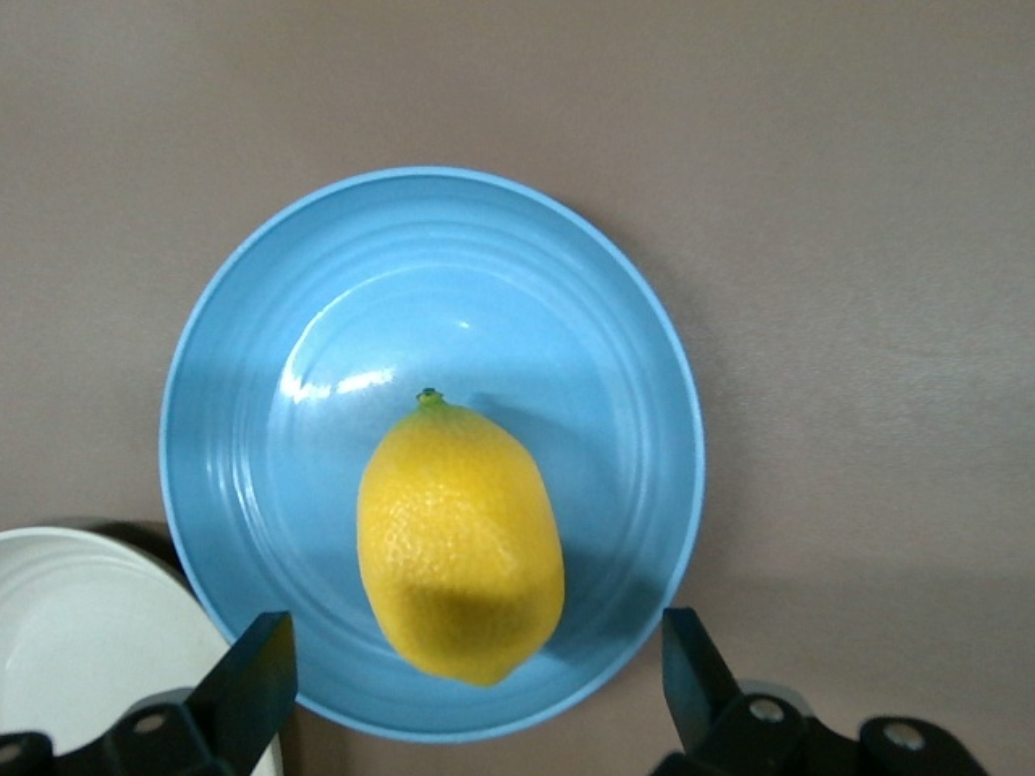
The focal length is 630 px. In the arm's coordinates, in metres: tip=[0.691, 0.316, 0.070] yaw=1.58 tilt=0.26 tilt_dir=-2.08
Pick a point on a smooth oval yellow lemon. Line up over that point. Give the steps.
Smooth oval yellow lemon: at (461, 545)
Going straight down, the gripper lands at: (487, 608)
Gap right in the picture ≈ -0.007 m
Gap up in the picture ≈ 0.017 m
Picture right, in the arm's axes = (cos(yaw), sin(yaw)) = (cos(1.58), sin(1.58)) = (-0.009, 1.000)
Picture up, in the arm's axes = (-sin(yaw), cos(yaw)) = (-1.000, -0.009)
Move = gap right · picture right + gap up · picture up = -0.007 · (-0.009, 1.000) + 0.017 · (-1.000, -0.009) = (-0.017, -0.007) m
Goal = tip + move = (0.691, 0.316) + (-0.017, -0.007) = (0.674, 0.309) m
Length of the move = √((-0.017)² + (-0.007)²) = 0.018 m
Lined up already (within 0.02 m)? 0.018 < 0.02, so yes
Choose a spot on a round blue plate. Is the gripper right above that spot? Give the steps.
Round blue plate: at (245, 390)
Going straight down, the gripper lands at: (487, 608)
Gap right in the picture ≈ -0.109 m
Gap up in the picture ≈ 0.062 m
Picture right, in the arm's axes = (cos(yaw), sin(yaw)) = (cos(1.58), sin(1.58)) = (-0.009, 1.000)
Picture up, in the arm's axes = (-sin(yaw), cos(yaw)) = (-1.000, -0.009)
Move = gap right · picture right + gap up · picture up = -0.109 · (-0.009, 1.000) + 0.062 · (-1.000, -0.009) = (-0.061, -0.110) m
Goal = tip + move = (0.691, 0.316) + (-0.061, -0.110) = (0.630, 0.206) m
Length of the move = √((-0.061)² + (-0.110)²) = 0.126 m
Lined up (within 0.02 m)? 0.126 ≥ 0.02, so no
